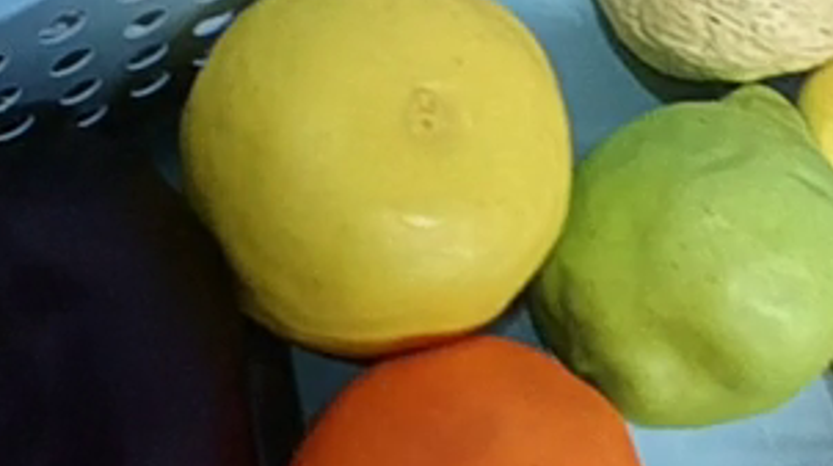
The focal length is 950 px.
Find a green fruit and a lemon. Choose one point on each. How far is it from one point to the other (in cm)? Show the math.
Green fruit: pixel (704, 277), depth ≈ 16.1 cm
Lemon: pixel (373, 125), depth ≈ 15.2 cm
Difference in the image plane ≈ 6.8 cm
Depth difference = 16.1 − 15.2 = 0.9 cm
Total distance = √(difference in the image plane² + depth difference²) = √(6.8² + 0.9²) = 6.9 cm
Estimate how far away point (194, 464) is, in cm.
14.6
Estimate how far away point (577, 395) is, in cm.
16.1
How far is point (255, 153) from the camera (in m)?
0.156
